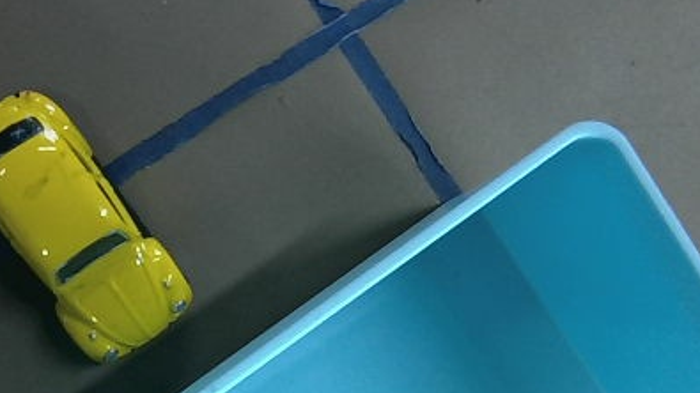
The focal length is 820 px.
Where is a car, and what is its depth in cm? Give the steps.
Pixel: (27, 170)
Endpoints: (21, 257), (115, 189)
Apparent size = sqrt((115 - 21)^2 + (257 - 189)^2) = 116 px
True size ≈ 4.2 cm
Depth = focal length * true size / apparent size = 820 * 4.2 / 116 = 29.7 cm
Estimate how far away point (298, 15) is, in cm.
34.2
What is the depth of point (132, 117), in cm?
33.6
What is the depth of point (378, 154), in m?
0.34
